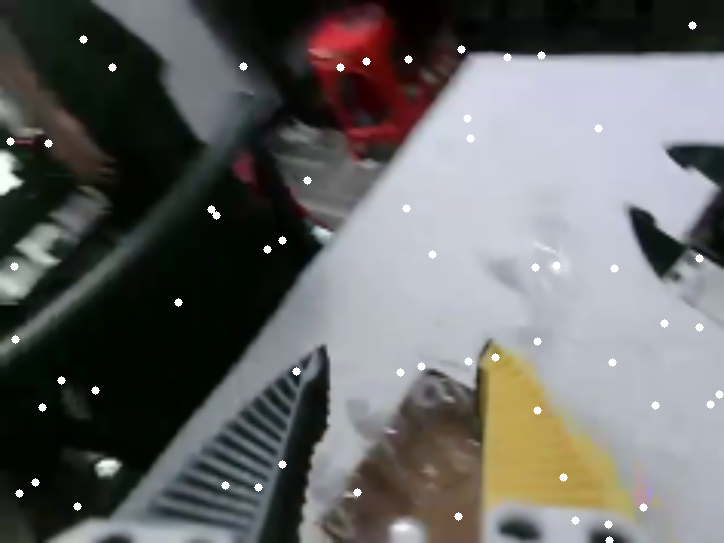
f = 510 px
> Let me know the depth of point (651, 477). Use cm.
36.2 cm
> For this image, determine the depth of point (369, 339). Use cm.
53.8 cm
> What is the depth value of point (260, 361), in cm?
57.8 cm
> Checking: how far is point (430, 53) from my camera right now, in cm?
206.0 cm
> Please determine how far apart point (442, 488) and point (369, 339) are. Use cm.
17.4 cm
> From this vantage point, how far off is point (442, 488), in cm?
40.7 cm
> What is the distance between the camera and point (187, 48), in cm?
203.7 cm
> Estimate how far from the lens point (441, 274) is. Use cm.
55.5 cm
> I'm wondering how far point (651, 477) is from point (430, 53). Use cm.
198.4 cm
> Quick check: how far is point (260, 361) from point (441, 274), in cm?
22.6 cm
